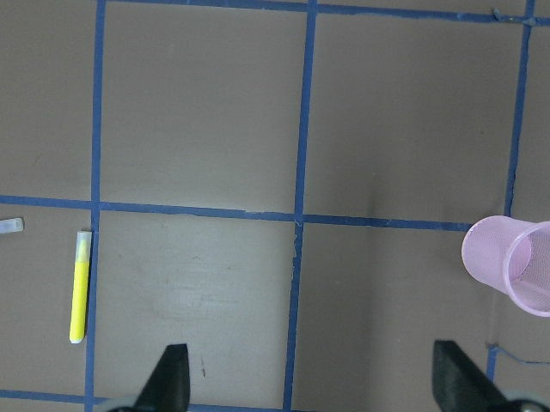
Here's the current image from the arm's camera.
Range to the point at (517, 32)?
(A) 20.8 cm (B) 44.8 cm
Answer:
(B)
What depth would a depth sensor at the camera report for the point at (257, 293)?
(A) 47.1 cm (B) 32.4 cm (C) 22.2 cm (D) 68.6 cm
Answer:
(A)
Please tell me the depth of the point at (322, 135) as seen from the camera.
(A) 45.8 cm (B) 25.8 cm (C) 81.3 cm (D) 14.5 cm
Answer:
(A)
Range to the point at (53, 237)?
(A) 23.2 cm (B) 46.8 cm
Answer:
(B)
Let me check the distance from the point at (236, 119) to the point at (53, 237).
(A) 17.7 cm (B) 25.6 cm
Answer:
(B)
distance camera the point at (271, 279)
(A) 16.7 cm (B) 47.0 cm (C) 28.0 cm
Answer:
(B)
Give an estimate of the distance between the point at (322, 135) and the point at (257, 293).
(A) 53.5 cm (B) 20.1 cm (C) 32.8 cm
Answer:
(B)
